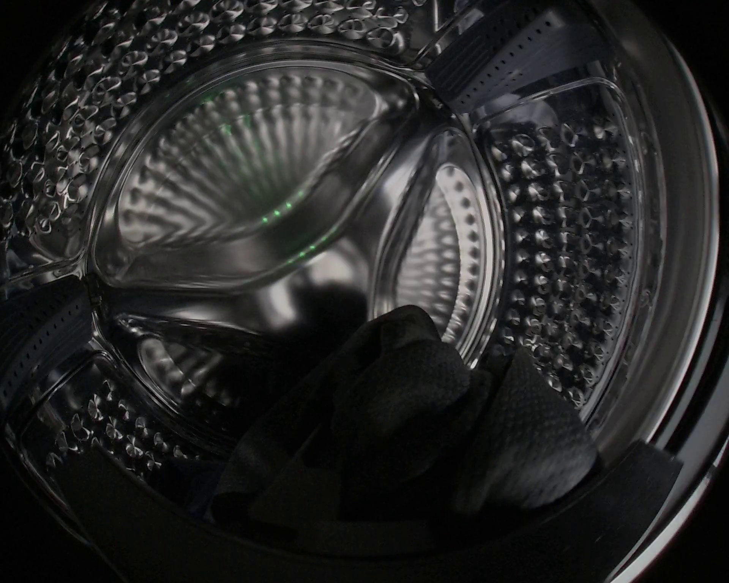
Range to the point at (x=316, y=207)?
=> 14cm
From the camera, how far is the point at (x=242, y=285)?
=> 13cm
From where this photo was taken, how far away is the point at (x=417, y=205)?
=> 17cm
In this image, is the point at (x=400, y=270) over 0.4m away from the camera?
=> no
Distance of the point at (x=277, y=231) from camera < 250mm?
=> yes
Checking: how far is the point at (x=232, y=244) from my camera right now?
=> 13cm
